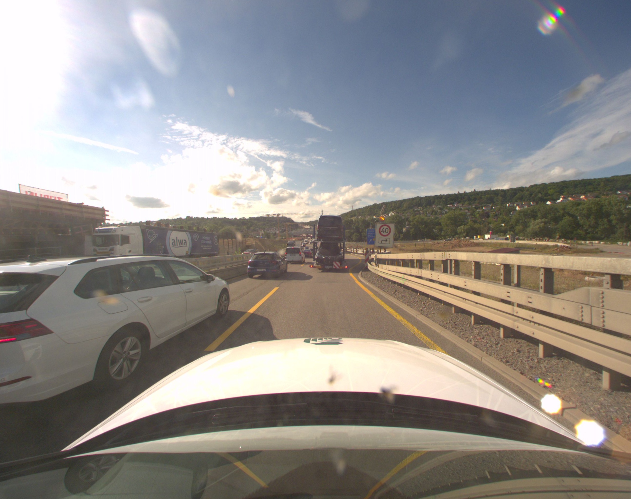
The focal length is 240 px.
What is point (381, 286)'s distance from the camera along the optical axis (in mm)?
9307

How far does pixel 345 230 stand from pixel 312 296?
1180cm

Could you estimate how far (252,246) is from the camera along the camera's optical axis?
73993 mm

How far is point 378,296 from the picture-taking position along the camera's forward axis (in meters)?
7.57

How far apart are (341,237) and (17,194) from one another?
2483cm

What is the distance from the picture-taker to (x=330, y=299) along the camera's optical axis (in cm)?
709

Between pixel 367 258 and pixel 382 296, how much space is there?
28.7 feet

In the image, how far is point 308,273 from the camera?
51.4ft

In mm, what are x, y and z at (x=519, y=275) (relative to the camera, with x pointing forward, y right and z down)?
(4697, 3970, 532)

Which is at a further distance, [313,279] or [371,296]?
[313,279]

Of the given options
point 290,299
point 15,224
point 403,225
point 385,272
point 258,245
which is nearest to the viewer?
point 290,299

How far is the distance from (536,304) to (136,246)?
26804mm

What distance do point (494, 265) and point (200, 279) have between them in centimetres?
3287

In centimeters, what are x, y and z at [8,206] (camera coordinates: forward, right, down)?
(1731, -2283, -297)

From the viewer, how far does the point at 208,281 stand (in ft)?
15.4

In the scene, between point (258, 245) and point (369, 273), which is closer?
point (369, 273)

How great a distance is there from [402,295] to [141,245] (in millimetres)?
24338

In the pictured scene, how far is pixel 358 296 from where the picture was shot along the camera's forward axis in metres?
7.59

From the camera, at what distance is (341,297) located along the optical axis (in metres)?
7.65

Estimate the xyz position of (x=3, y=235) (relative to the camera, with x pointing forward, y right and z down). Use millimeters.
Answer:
(18759, -25165, -1011)

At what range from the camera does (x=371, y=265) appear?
13632mm

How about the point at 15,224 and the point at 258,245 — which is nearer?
the point at 15,224

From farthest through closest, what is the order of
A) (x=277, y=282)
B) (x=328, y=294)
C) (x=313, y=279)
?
(x=313, y=279), (x=277, y=282), (x=328, y=294)
